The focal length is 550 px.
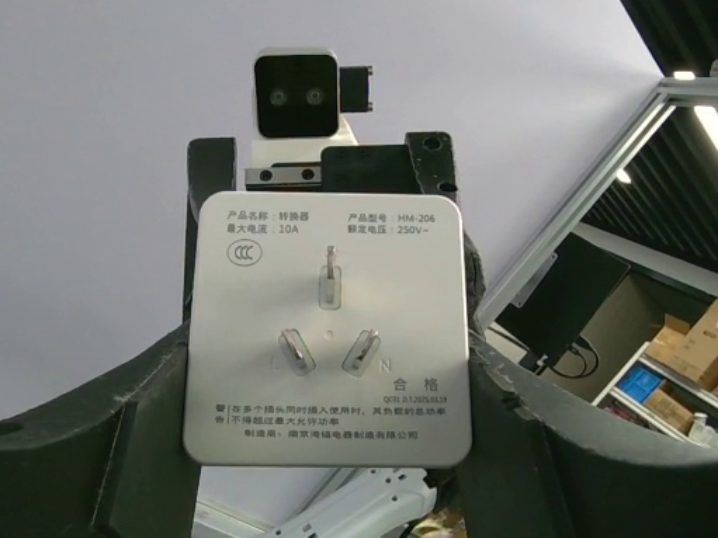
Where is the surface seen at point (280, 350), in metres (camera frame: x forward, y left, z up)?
(0.115, 0.017, -0.017)

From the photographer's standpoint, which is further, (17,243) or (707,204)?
(707,204)

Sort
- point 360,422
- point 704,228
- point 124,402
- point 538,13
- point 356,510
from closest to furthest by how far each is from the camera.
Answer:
point 124,402 → point 360,422 → point 356,510 → point 538,13 → point 704,228

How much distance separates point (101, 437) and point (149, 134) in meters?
0.61

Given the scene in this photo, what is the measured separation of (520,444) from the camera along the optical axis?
0.09 metres

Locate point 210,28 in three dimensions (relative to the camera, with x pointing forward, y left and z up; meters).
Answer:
(0.600, 0.166, 0.267)

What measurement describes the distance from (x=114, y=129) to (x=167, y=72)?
88 millimetres

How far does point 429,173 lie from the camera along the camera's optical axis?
0.780 feet

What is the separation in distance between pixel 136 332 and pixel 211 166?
0.53m

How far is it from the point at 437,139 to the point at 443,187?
0.03 meters

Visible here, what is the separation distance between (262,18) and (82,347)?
1.496 feet

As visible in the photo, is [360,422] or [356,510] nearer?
[360,422]

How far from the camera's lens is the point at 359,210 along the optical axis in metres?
0.13

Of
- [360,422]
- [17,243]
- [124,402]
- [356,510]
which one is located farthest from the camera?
[17,243]

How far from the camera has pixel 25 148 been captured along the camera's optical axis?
580mm

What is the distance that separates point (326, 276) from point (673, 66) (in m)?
3.13

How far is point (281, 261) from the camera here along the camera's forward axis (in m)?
0.12

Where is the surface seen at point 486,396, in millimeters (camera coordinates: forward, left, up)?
(109, -25, -25)

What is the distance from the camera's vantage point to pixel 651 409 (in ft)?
12.16

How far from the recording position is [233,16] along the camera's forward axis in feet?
1.98

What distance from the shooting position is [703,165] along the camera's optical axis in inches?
133.23

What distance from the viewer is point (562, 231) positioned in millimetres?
855
